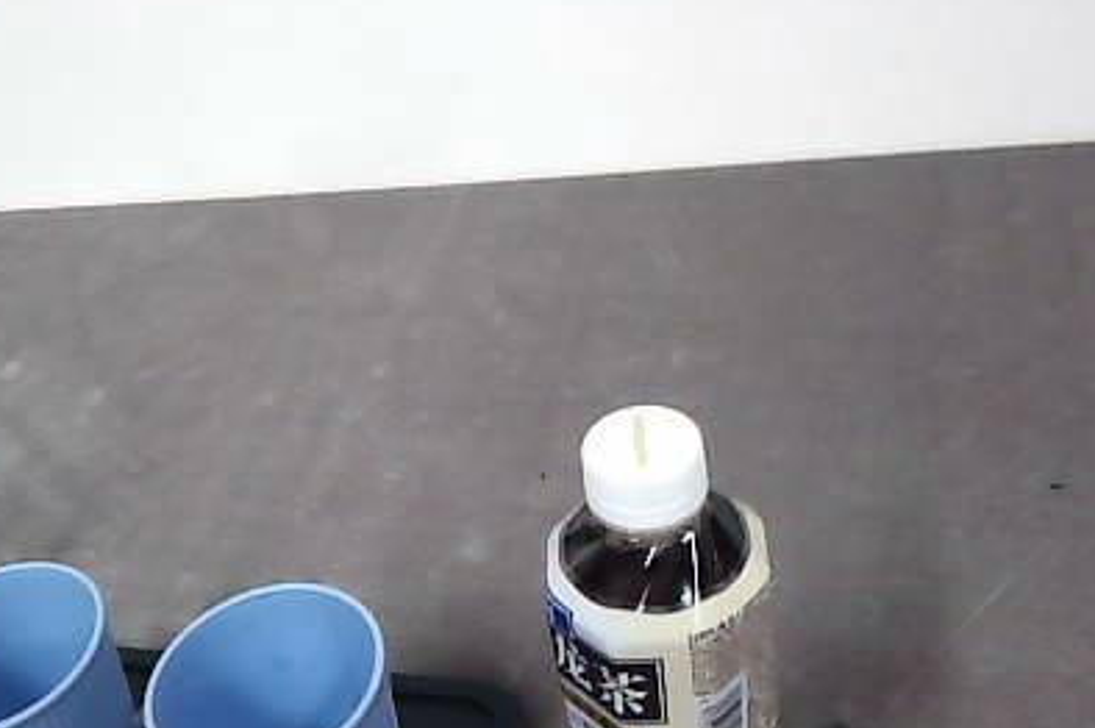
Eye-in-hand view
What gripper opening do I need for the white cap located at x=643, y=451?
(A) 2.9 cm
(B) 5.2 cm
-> A
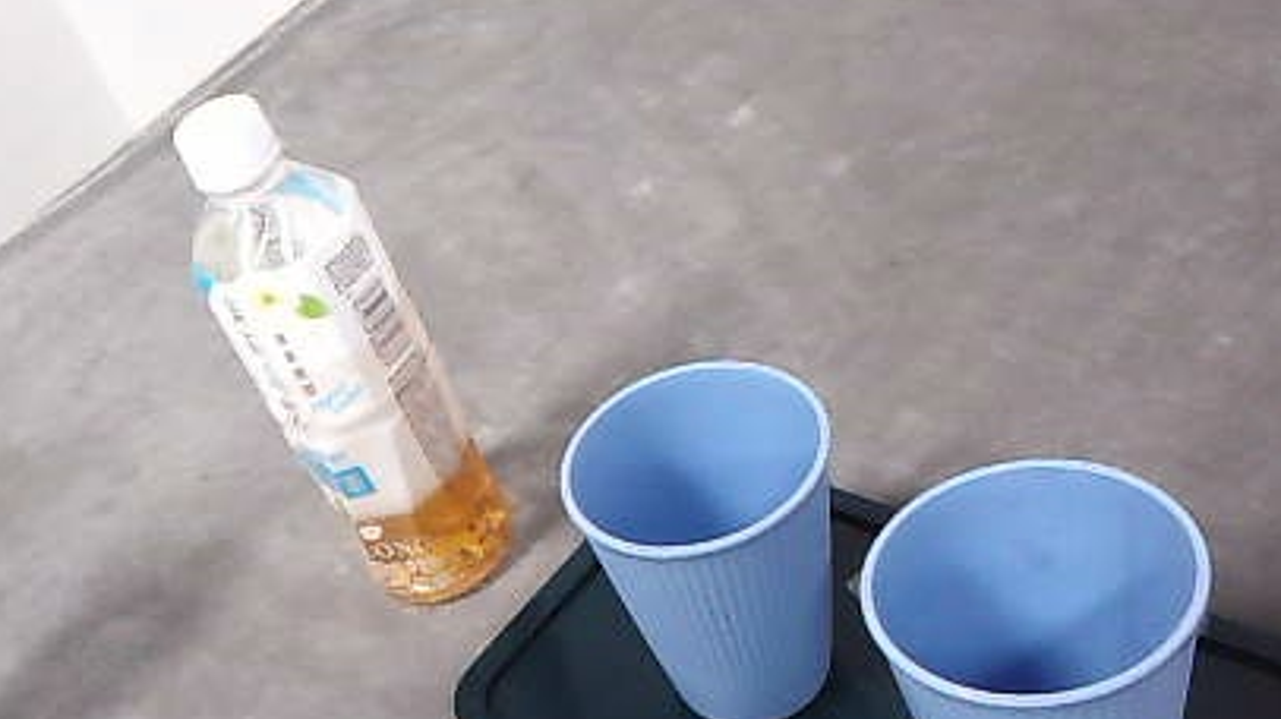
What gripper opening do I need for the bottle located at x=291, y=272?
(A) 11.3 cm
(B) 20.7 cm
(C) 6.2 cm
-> C
